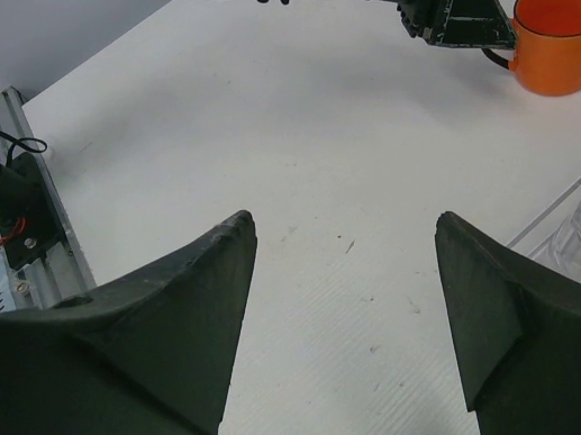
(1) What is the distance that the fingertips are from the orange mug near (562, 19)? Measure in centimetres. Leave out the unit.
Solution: 41.5
